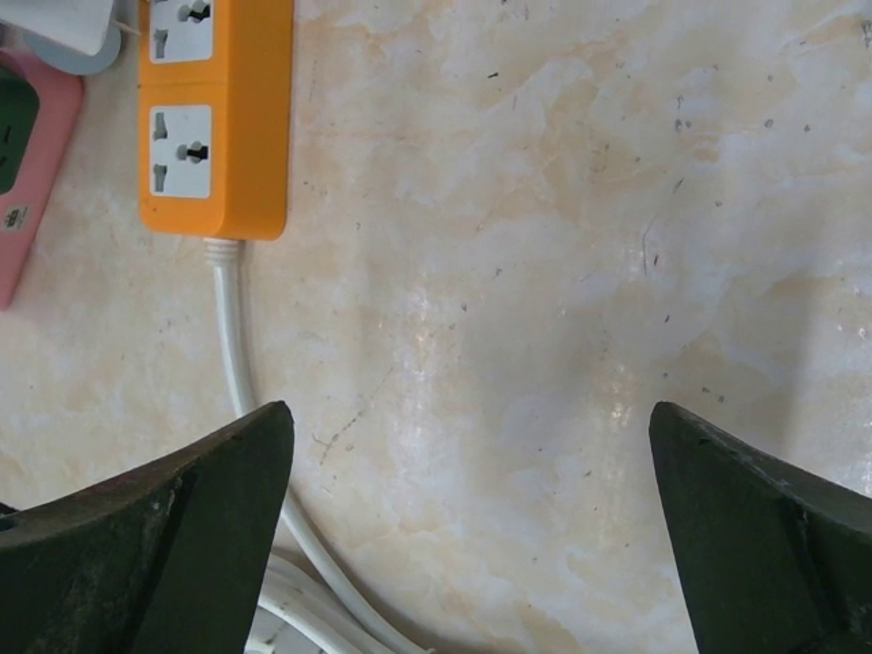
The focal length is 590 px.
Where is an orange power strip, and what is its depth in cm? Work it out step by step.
Position in the image: (213, 41)
Edge pixels: (139, 118), (287, 120)
Apparent size = sqrt((287 - 139)^2 + (120 - 118)^2) = 148 px
Physical size: about 5.7 cm
Depth = focal length * physical size / apparent size = 590 * 5.7 / 148 = 22.7 cm
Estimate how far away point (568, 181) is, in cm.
19.3
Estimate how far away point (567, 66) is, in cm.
19.0
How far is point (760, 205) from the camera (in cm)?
17.1
